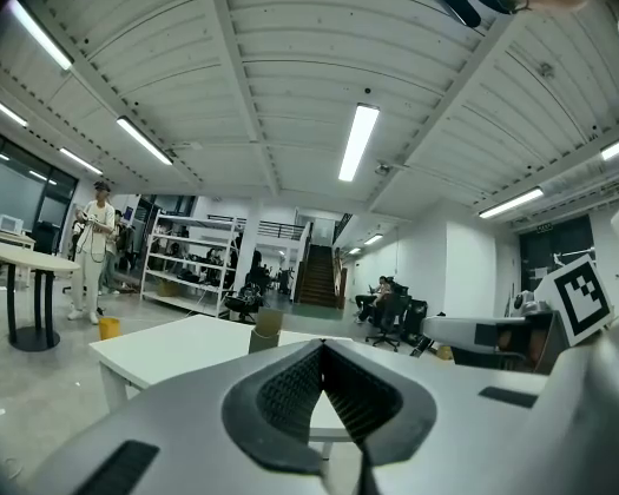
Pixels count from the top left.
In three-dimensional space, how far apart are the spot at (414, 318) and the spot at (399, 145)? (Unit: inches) Roughly 119.0 in in a straight line.
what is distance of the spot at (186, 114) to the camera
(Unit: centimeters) Estimated at 188.8 cm.
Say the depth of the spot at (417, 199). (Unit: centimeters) Looks like 314.3 cm.
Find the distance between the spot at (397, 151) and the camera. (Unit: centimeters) Approximately 213.3 cm.
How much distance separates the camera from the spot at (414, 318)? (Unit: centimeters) I'd estimate 295.8 cm.
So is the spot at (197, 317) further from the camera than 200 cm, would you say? No.
